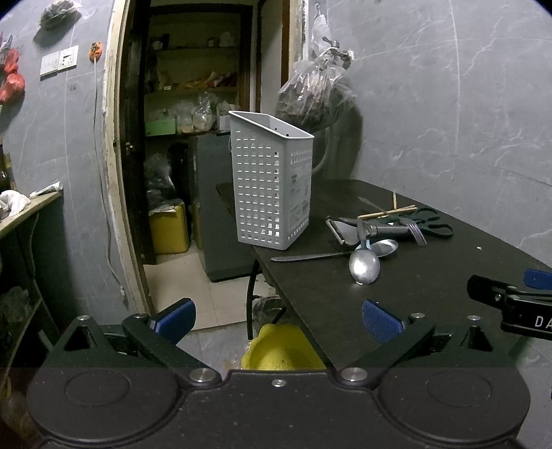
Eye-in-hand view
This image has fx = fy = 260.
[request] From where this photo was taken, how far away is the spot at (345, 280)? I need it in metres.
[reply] About 0.266 m.
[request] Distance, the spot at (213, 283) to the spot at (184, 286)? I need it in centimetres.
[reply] roughly 17.9 cm
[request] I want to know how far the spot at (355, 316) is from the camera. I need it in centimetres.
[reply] About 21.2 cm.
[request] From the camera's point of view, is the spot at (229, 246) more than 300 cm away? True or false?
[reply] False
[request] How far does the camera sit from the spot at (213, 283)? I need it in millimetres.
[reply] That's 1482 mm.
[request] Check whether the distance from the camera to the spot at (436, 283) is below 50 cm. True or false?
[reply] True
